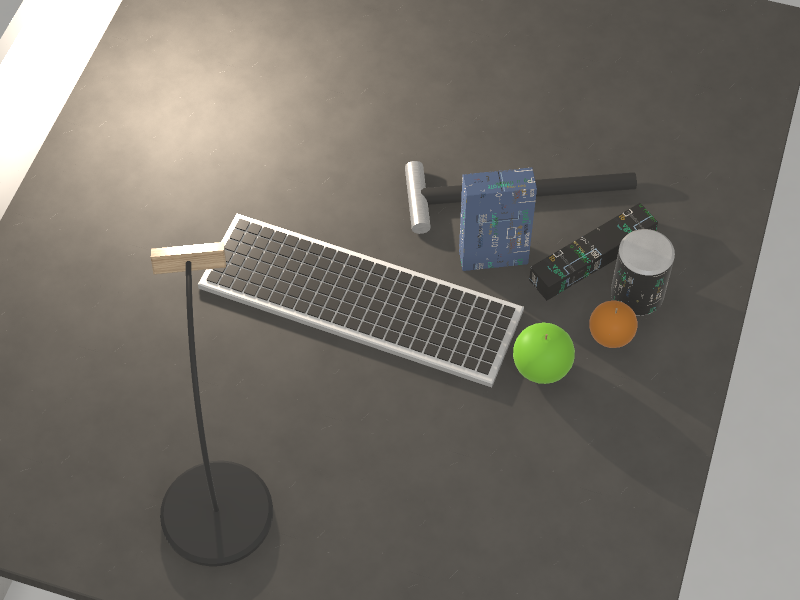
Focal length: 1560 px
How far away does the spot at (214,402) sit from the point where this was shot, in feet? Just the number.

6.8

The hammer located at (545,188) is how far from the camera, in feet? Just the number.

7.4

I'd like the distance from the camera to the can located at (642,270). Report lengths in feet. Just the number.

6.8

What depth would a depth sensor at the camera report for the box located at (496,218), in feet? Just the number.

6.9

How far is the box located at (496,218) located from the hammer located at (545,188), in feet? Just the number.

0.6

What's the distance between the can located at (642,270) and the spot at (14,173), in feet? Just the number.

3.0

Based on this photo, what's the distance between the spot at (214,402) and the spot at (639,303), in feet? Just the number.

1.9

